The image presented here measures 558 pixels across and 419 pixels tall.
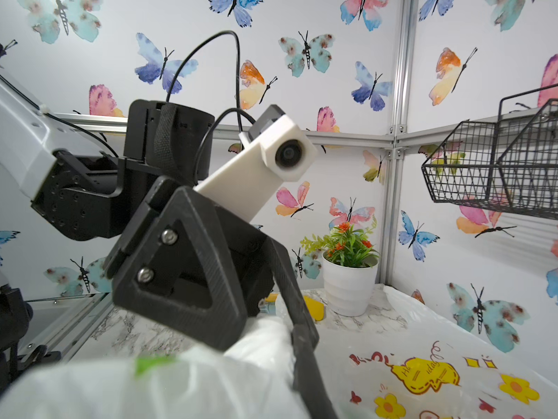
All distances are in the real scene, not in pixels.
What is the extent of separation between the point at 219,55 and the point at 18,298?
0.58m

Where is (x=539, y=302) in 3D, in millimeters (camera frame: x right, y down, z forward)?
(416, 139, 366)

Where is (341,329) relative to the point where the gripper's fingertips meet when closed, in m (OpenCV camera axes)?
(0.127, 0.181, 0.389)

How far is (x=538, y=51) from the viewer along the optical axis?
363 mm

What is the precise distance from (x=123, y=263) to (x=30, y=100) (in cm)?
18.9

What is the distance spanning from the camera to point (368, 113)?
26.01 inches

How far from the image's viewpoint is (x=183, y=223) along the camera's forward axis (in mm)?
100

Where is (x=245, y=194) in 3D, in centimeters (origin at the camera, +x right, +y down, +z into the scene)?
(-2.0, -0.9, 14.4)

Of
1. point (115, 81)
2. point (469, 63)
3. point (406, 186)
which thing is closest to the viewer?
point (469, 63)

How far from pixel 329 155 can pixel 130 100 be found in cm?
51.4

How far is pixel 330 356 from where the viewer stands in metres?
0.33

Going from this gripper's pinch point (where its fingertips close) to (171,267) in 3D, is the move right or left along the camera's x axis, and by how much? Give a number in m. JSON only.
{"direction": "left", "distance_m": 0.051}

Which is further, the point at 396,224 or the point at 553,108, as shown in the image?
the point at 396,224

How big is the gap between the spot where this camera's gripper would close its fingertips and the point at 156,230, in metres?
0.07

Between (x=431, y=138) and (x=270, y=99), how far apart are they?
404 millimetres

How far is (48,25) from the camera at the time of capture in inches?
19.78

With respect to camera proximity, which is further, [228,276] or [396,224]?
[396,224]

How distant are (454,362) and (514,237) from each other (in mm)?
233

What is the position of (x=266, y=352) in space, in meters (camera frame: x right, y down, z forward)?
(-0.004, 0.042, 0.074)

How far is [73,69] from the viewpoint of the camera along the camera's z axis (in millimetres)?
524

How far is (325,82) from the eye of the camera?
0.64 metres

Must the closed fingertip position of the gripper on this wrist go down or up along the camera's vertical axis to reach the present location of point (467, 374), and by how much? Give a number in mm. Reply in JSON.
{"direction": "down", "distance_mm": 156}

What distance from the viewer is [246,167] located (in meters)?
0.14

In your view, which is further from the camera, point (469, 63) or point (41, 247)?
point (41, 247)

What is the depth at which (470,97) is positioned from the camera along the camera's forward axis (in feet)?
1.54

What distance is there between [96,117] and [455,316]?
882 mm

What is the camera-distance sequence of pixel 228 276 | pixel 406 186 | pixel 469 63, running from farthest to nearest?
1. pixel 406 186
2. pixel 469 63
3. pixel 228 276
